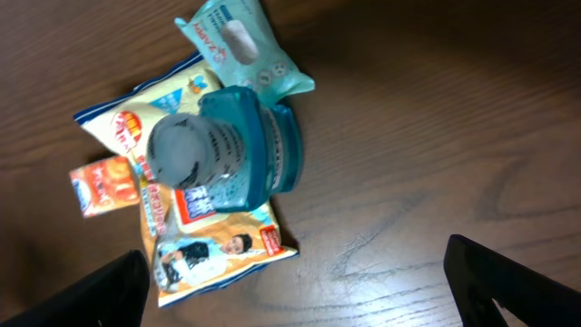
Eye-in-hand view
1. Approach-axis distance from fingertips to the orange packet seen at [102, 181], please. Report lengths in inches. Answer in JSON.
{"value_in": 7}
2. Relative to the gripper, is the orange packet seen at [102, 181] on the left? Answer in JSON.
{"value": true}
